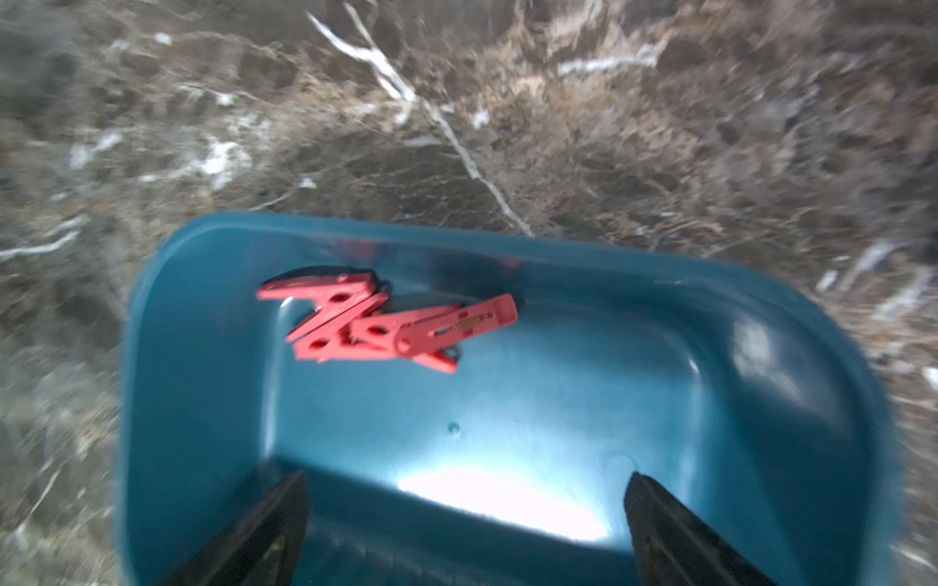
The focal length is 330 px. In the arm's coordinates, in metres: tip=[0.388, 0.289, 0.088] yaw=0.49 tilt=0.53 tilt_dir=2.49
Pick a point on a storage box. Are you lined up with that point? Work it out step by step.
Storage box: at (507, 431)
Going straight down, the gripper lands at: (498, 415)
Offset right in the image ≈ 0.004 m
Offset up in the image ≈ -0.008 m
Image right, in the arm's axes = (cos(yaw), sin(yaw)) = (cos(0.49), sin(0.49)) = (0.882, 0.471)
Image up, in the arm's axes = (-sin(yaw), cos(yaw)) = (-0.471, 0.882)
Move = offset right × image right + offset up × image up = 0.004 × (0.882, 0.471) + (-0.008) × (-0.471, 0.882) = (0.007, -0.005) m
New position = tip + move = (0.388, 0.289) + (0.007, -0.005) = (0.395, 0.284) m
Length of the move = √(0.007² + (-0.005)²) = 0.009 m
Lined up (within 0.02 m)? 0.009 < 0.02, so yes
